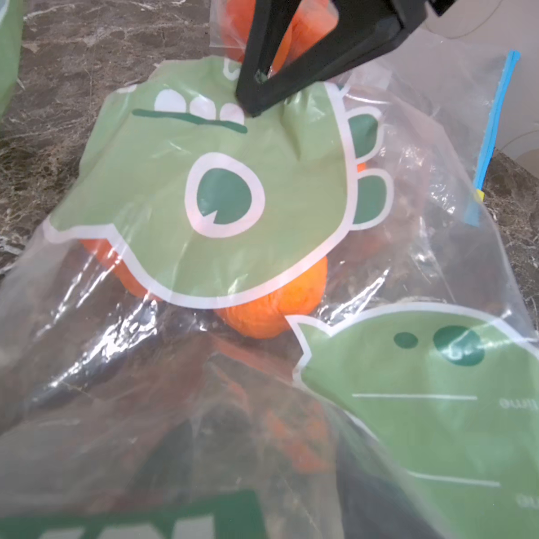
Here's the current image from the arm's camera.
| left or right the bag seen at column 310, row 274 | right |
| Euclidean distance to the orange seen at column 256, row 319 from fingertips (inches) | 2 |
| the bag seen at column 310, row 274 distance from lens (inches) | 6 |
